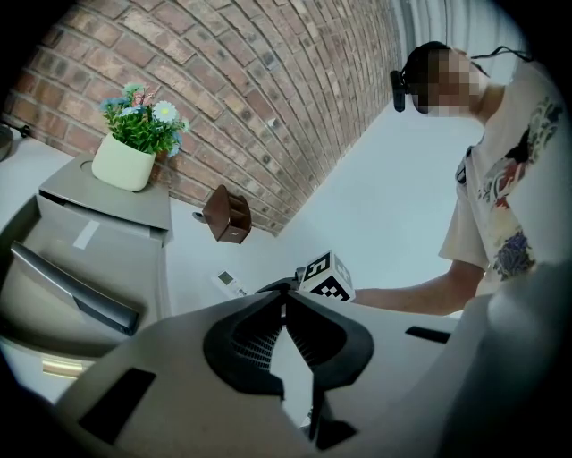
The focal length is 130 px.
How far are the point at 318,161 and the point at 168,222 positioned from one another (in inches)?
28.80

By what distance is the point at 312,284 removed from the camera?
7.10 inches

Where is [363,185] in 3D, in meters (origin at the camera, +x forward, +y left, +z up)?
(0.730, -0.479, 0.252)

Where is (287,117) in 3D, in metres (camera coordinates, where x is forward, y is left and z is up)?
(0.425, -0.013, 0.412)

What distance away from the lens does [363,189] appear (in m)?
0.727

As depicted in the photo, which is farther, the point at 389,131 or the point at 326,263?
the point at 389,131

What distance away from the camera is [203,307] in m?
0.185

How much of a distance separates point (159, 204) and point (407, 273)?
3.244 ft

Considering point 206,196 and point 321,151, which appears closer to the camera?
point 206,196

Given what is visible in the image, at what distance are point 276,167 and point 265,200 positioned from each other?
0.168 metres

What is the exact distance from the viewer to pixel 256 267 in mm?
410

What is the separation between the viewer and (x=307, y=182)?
762 millimetres

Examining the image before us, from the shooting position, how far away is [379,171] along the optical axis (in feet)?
2.287

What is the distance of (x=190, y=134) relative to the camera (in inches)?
11.26

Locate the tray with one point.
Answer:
(63, 267)

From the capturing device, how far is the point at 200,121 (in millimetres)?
279

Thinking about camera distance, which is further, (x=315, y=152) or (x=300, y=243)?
(x=300, y=243)

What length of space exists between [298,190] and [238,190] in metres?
0.365
